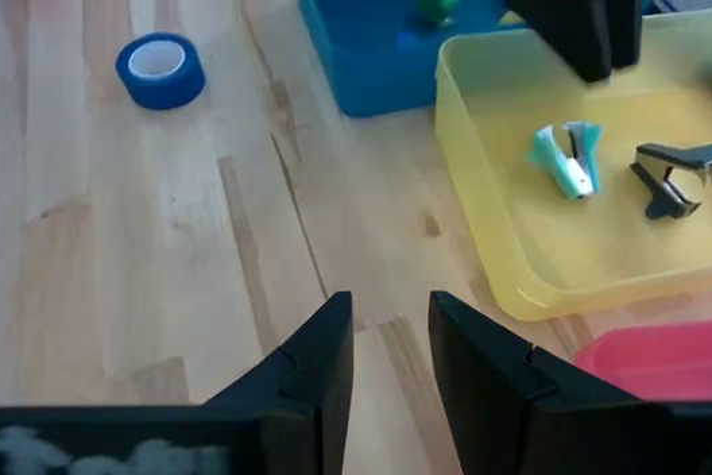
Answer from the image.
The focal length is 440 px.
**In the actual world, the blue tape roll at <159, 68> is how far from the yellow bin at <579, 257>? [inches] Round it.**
13 inches.

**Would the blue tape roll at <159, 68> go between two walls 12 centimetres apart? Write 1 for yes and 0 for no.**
1

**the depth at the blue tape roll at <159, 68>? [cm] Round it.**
34 centimetres.

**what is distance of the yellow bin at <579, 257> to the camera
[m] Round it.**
0.29 metres.

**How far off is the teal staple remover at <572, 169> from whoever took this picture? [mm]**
297 millimetres.

